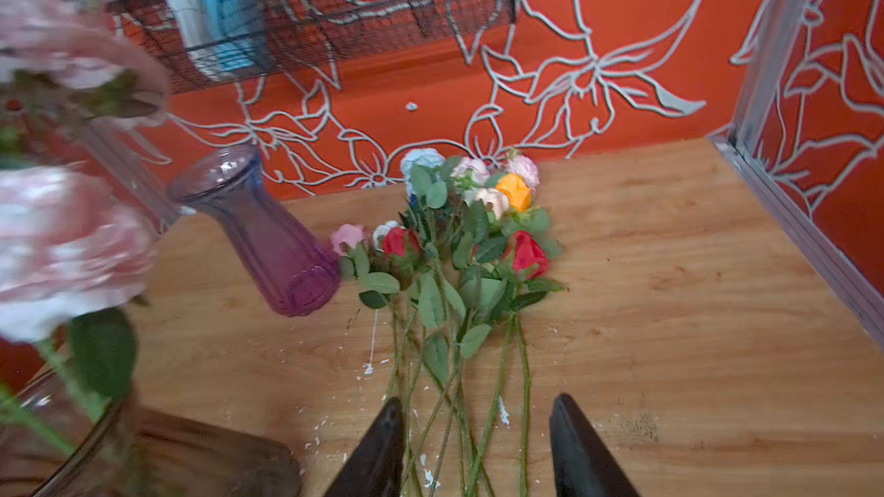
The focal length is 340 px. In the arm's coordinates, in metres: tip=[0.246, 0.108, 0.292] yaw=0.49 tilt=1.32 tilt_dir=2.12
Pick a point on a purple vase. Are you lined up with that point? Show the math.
Purple vase: at (292, 267)
Where the gripper would land, going straight down: below the picture
Error right in the picture ≈ -0.297 m
Error up in the picture ≈ 0.268 m
Picture right, in the arm's axes = (cos(yaw), sin(yaw)) = (cos(0.49), sin(0.49)) = (0.882, 0.471)
Picture up, in the arm's axes = (-sin(yaw), cos(yaw)) = (-0.471, 0.882)
Move = error right × picture right + error up × picture up = -0.297 × (0.882, 0.471) + 0.268 × (-0.471, 0.882) = (-0.388, 0.096) m
New position = tip + move = (0.246, 0.108) + (-0.388, 0.096) = (-0.142, 0.204) m
Distance to move = √((-0.388)² + 0.096²) = 0.400 m
Lined up (within 0.02 m)? 0.400 ≥ 0.02, so no
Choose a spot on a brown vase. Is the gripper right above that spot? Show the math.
Brown vase: at (158, 472)
Where the gripper would land, going straight down: below the picture
Error right in the picture ≈ -0.260 m
Error up in the picture ≈ 0.035 m
Picture right, in the arm's axes = (cos(yaw), sin(yaw)) = (cos(0.49), sin(0.49)) = (0.882, 0.471)
Picture up, in the arm's axes = (-sin(yaw), cos(yaw)) = (-0.471, 0.882)
Move = error right × picture right + error up × picture up = -0.260 × (0.882, 0.471) + 0.035 × (-0.471, 0.882) = (-0.246, -0.092) m
New position = tip + move = (0.246, 0.108) + (-0.246, -0.092) = (0.000, 0.016) m
Distance to move = √((-0.246)² + (-0.092)²) = 0.263 m
Lined up (within 0.02 m)? 0.263 ≥ 0.02, so no
